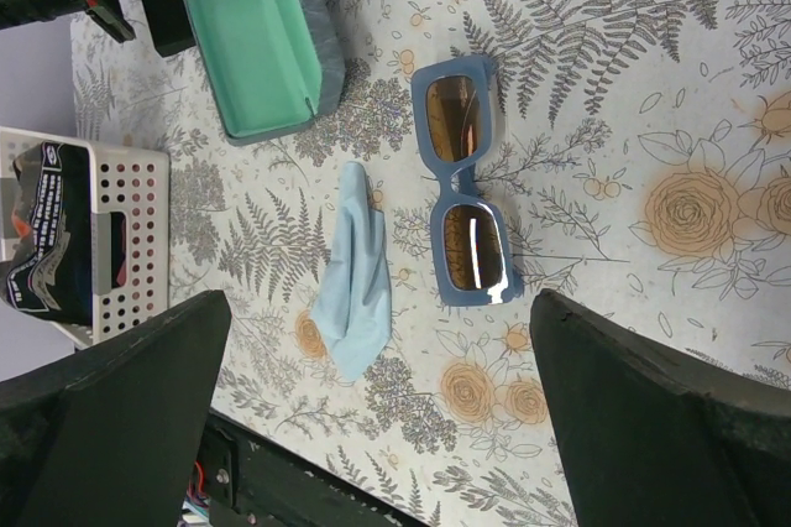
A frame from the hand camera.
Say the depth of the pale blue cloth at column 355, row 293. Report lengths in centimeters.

38.6 centimeters.

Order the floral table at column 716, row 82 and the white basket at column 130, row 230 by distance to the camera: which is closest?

The floral table.

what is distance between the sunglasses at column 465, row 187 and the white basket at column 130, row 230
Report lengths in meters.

0.372 meters.

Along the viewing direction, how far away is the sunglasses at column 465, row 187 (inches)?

12.4 inches.

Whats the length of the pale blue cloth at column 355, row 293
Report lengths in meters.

0.168 meters.

